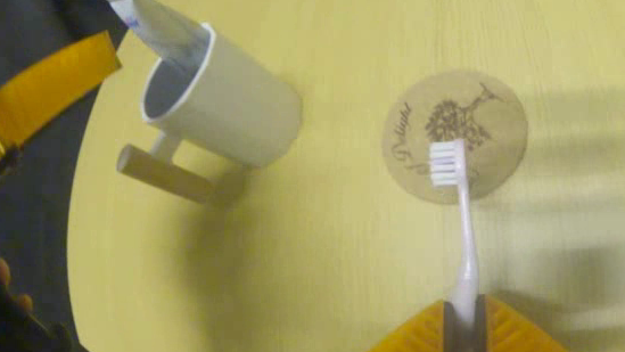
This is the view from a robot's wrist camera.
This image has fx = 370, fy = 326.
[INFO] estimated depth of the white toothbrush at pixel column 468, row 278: 14.5 cm.
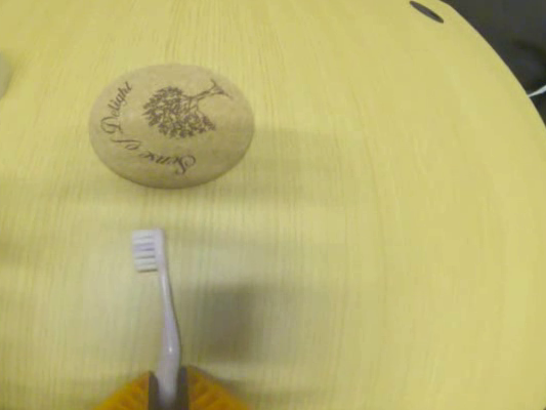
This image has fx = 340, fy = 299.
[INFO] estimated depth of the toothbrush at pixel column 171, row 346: 13.9 cm.
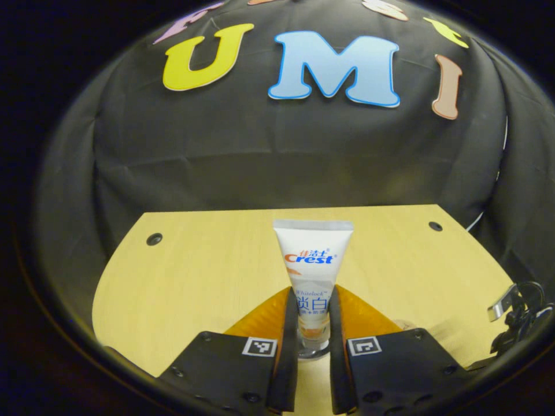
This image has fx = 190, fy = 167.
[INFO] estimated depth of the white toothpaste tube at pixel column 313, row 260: 9.3 cm.
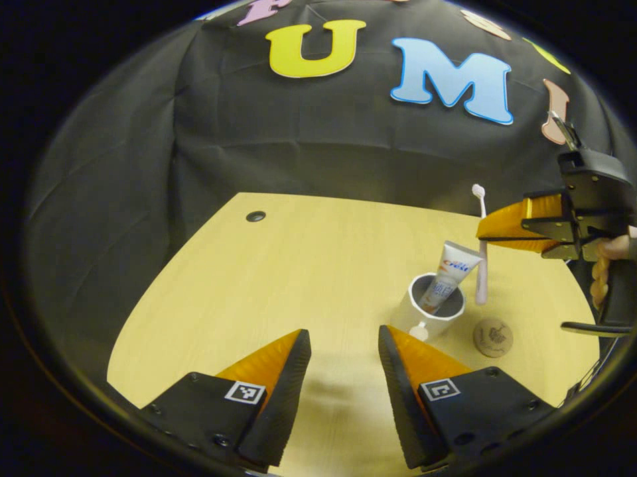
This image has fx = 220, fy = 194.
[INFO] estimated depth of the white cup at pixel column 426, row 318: 21.9 cm.
